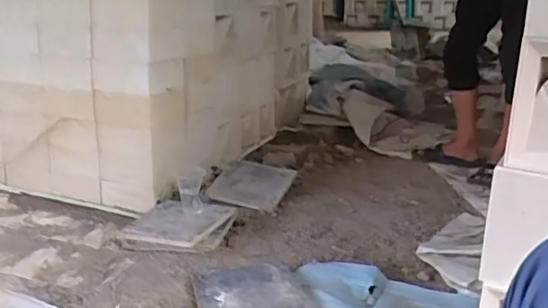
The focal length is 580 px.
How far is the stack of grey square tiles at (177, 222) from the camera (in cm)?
165.7
